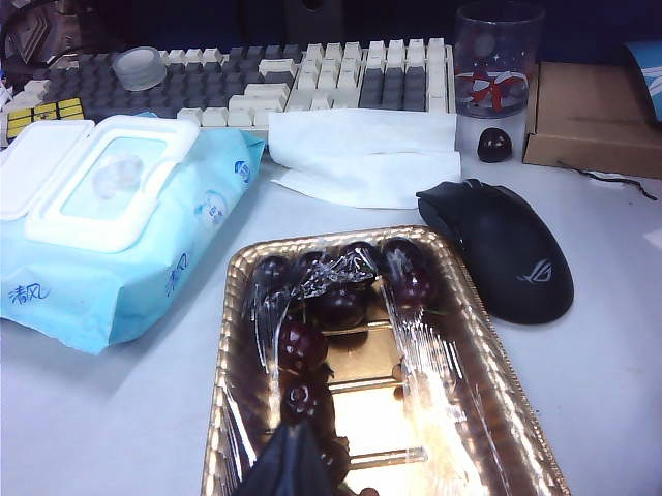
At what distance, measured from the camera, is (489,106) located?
0.463 m

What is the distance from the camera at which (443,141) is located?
37.9 centimetres

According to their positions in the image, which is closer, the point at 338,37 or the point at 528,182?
the point at 528,182

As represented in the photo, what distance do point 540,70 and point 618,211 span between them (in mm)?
209

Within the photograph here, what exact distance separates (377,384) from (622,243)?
0.203 metres

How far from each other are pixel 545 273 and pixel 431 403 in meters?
0.101

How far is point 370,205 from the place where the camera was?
0.366 meters

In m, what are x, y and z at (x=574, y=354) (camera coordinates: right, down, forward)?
(0.127, 0.058, 0.253)

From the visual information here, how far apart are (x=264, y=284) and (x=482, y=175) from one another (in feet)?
0.742

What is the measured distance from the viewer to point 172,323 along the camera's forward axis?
28.6 cm

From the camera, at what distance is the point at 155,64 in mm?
460

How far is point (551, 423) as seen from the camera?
22.5 cm

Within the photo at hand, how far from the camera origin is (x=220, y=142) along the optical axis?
0.350 meters

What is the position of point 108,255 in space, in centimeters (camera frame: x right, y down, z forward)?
(-12.8, 0.5, 26.4)

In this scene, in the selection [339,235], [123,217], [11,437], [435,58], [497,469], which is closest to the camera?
[497,469]

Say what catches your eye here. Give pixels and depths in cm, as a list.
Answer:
- limp white wet wipe (363, 154): 38.3 cm
- keyboard (311, 72): 45.2 cm
- sky blue wet wipes packet (155, 262): 27.1 cm
- table (124, 414): 24.0 cm

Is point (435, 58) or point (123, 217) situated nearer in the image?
point (123, 217)

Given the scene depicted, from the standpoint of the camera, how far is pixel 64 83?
48.8 centimetres
